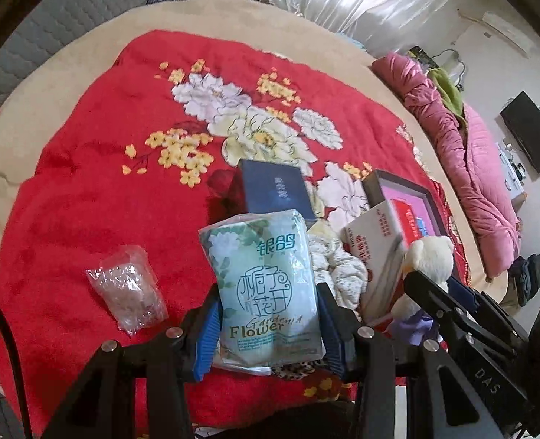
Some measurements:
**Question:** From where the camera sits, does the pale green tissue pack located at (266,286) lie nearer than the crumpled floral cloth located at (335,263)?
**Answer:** Yep.

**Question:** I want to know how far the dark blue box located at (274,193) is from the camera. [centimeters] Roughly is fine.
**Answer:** 22

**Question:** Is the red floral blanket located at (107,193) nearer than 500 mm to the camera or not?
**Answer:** Yep.

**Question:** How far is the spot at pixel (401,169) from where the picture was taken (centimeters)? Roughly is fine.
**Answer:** 49

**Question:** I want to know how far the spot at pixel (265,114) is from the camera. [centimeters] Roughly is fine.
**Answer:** 37

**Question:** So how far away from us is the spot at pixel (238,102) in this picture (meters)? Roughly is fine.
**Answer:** 0.36

